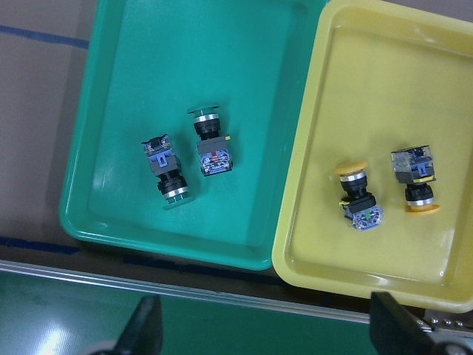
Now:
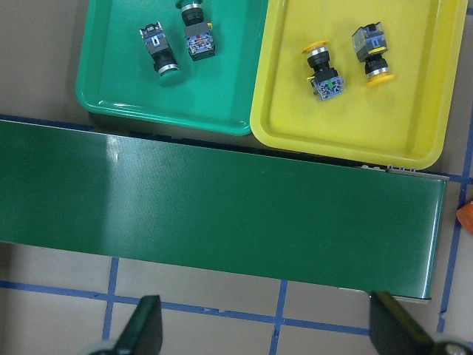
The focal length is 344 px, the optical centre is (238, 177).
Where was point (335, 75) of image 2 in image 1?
[374, 203]
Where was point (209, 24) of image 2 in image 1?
[227, 137]
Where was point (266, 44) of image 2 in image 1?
[294, 165]
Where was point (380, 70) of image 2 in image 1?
[424, 201]
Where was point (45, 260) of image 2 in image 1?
out of view
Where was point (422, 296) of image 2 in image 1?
out of view
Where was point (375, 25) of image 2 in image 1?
[423, 149]
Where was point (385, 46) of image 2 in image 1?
[433, 175]
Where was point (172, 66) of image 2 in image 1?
[181, 190]
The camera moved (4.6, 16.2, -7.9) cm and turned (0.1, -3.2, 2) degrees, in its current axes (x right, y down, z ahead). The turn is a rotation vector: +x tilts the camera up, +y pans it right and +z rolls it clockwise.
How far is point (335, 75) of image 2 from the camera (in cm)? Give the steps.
Match in image 1: (374, 203)
Lens distortion: small
Without the rotation = (374, 203) rotated by (-0.1, 3.2, -2) degrees = (398, 199)
Parallax in y = 199 - 75 = 124 px
Pixels from centre = 199 - 177 = 22 px
Depth = (focal length * move down - pixels from centre * move ahead) / parallax = (344 * 16.2 - 22 * (-7.9)) / 124 = (5572.8 - (-173.8)) / 124 = 5746.6 / 124 = 46.3 cm
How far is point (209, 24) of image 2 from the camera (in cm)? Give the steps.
Match in image 1: (227, 137)
Lens distortion: small
Without the rotation = (227, 137) rotated by (-0.1, 3.2, -2) degrees = (245, 138)
Parallax in y = 138 - 24 = 114 px
Pixels from centre = 138 - 177 = -39 px
Depth = (focal length * move down - pixels from centre * move ahead) / parallax = (344 * 16.2 - (-39) * (-7.9)) / 114 = (5572.8 - 308.1) / 114 = 5264.7 / 114 = 46.2 cm
